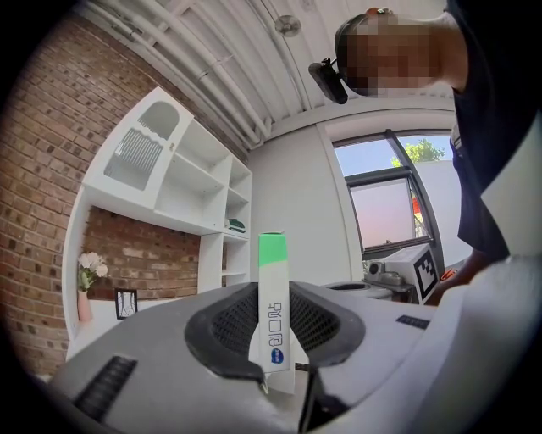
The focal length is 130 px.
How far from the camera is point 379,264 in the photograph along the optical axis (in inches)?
6.04

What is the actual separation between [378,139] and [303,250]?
1945 millimetres

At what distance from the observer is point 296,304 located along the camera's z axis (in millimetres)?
85

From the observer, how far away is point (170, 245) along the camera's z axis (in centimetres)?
72.2

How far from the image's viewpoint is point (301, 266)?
41.63 inches

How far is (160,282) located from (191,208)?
0.546 m

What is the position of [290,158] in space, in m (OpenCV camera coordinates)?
(0.227, -0.719, 1.505)

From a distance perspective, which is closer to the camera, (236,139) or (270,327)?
(270,327)

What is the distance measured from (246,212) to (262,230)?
1.039 feet

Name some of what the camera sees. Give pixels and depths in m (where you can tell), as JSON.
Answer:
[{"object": "brick wall", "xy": [41, 169]}, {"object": "box", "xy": [273, 297], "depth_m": 0.092}]

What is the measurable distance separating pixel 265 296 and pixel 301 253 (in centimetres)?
107.2

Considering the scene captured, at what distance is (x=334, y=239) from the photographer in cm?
101.5

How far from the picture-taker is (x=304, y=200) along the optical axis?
4.089 feet

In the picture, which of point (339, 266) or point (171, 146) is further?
point (339, 266)

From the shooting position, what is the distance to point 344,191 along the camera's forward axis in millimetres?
1095

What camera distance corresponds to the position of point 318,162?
132.2cm

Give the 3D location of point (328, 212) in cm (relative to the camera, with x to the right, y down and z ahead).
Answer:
(51.5, -3.8, 111.3)
